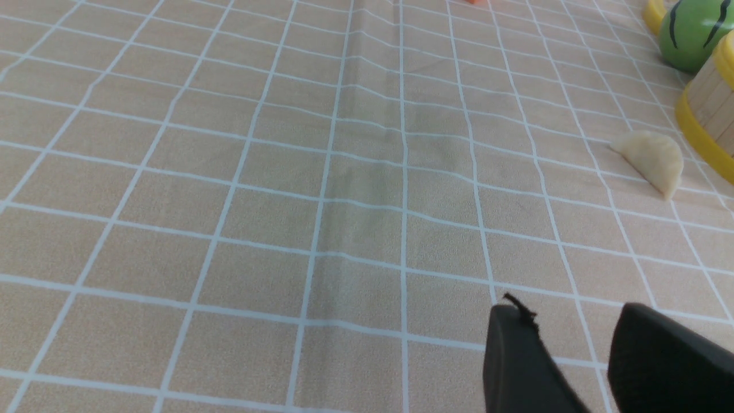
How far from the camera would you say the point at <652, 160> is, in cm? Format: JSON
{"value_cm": 38.7}

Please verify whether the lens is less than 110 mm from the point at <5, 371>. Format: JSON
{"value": false}

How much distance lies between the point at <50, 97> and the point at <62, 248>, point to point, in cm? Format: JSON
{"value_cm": 11.8}

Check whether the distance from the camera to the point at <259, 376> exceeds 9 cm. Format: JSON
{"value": true}

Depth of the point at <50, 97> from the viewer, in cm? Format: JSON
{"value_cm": 29.9}

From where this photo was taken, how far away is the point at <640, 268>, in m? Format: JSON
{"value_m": 0.317}

